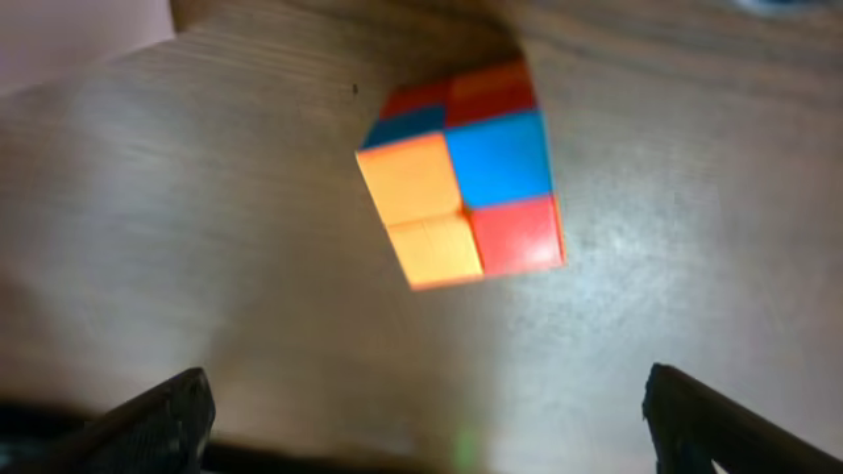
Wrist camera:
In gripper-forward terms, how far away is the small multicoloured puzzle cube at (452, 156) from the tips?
38 mm
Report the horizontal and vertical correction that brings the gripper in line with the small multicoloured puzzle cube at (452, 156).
right: 9 mm, up: 44 mm
